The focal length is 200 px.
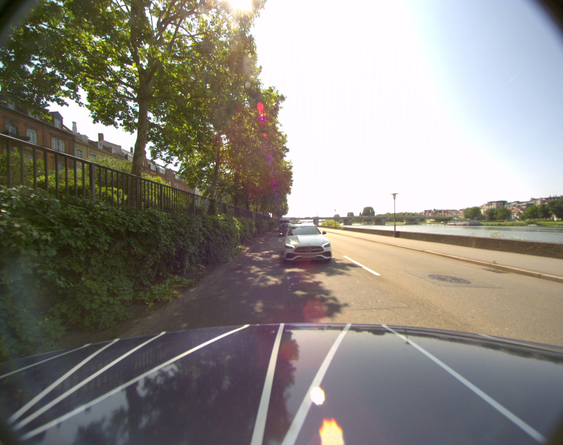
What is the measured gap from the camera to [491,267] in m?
6.86

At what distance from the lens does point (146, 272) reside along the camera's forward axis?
400cm

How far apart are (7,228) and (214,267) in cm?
464

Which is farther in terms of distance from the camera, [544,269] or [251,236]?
[251,236]

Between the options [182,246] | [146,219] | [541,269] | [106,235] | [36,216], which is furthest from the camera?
[541,269]

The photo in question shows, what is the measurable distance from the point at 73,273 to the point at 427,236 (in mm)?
17131

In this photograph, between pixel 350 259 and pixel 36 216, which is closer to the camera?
pixel 36 216

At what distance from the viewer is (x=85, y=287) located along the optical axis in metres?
3.09

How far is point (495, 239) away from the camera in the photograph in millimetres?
10760

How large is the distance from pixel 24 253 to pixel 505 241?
14.9m

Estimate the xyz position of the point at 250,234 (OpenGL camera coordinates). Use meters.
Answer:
(-2.52, -0.79, -15.30)

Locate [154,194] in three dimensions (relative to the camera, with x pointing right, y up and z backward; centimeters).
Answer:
(-342, 80, -527)

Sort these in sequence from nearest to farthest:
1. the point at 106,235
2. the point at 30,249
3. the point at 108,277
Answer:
the point at 30,249, the point at 106,235, the point at 108,277

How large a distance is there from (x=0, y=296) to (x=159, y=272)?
116 inches

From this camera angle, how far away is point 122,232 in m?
3.55

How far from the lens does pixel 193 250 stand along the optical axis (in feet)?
19.7

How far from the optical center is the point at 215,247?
300 inches

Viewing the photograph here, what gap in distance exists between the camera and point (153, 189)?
17.0 ft

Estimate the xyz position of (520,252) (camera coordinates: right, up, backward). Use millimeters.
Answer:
(10041, -1175, -8341)

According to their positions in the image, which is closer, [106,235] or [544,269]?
[106,235]

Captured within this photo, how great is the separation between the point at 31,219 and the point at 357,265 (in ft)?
25.5

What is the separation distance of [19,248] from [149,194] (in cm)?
319

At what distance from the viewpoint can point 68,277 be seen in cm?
277
